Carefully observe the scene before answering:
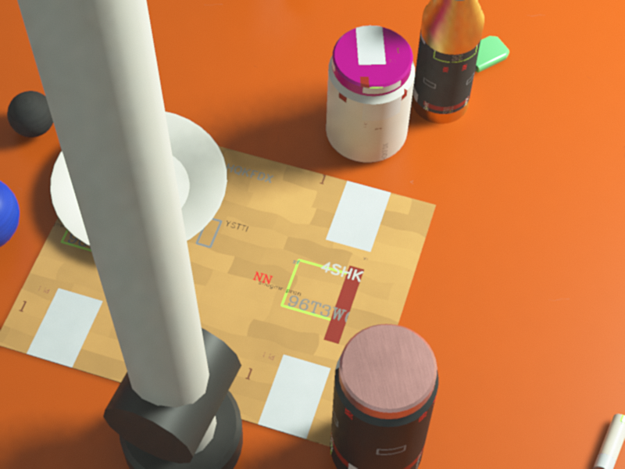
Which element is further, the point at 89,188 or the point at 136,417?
the point at 136,417

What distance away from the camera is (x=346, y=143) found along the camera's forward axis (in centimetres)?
112.0

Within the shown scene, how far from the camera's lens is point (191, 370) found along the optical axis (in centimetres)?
84.0

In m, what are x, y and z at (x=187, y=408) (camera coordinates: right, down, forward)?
(-0.088, 0.123, 0.875)

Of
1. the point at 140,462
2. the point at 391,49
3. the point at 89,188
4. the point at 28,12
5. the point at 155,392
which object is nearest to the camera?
the point at 28,12

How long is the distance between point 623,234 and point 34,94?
0.55m

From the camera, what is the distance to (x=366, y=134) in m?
1.10

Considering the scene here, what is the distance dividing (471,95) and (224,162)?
0.25m

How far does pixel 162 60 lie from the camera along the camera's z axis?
1202mm

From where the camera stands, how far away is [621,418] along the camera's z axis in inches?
39.24

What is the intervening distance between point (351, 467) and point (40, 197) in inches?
15.23

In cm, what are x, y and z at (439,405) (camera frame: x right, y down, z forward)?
(10.4, 14.0, 101.6)

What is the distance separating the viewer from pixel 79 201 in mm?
669

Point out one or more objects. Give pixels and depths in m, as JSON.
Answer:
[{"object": "jar", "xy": [383, 399], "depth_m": 0.849}]

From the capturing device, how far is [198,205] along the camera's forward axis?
1100 millimetres

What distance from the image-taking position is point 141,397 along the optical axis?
2.848ft

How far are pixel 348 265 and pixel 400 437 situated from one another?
0.773 ft

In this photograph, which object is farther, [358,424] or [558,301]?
[558,301]
